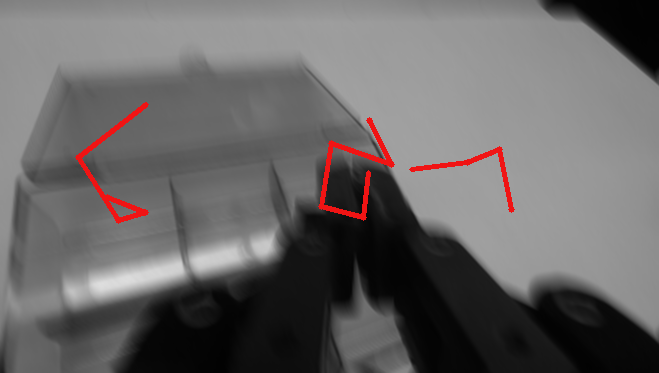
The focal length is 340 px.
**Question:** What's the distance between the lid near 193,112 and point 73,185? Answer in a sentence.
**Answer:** Point 73,185 lies at a distance from the lid near 193,112 of about 0.102 m.

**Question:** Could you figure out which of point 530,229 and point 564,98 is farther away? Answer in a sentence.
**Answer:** Of the pair point 530,229 and point 564,98, the one farther out is point 564,98.

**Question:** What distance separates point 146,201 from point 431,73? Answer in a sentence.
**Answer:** From point 146,201 to point 431,73 it is 0.285 m.

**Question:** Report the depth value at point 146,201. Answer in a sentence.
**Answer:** Point 146,201 lies at roughly 0.194 m from the camera.

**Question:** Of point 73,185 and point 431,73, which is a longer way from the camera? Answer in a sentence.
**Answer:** Of point 73,185 and point 431,73, the one sitting further away is point 431,73.

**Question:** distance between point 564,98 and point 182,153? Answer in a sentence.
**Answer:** The segment joining point 564,98 and point 182,153 has a length of 0.406 m.

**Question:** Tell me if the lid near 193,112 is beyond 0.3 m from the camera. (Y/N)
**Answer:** N

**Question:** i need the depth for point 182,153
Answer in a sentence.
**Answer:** The distance from the camera to point 182,153 comes out to 0.178 m.

